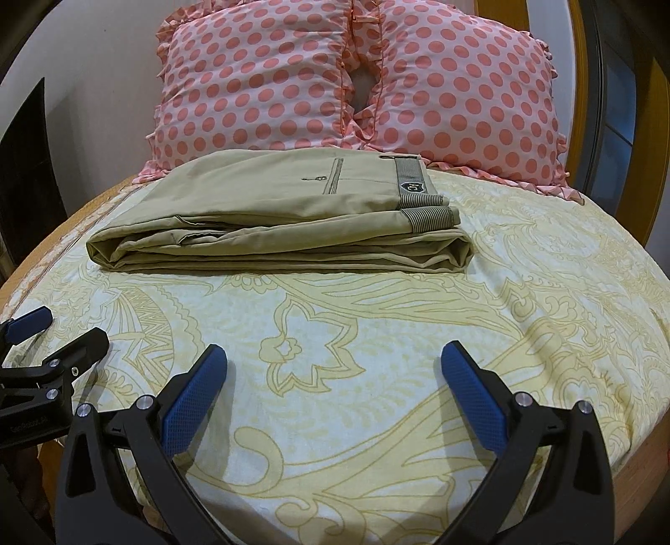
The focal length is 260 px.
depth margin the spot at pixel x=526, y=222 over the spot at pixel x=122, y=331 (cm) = 10.5
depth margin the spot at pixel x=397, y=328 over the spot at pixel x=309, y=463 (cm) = 5.0
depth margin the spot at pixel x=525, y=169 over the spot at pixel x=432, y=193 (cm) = 10.0
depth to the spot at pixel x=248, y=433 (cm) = 8.6
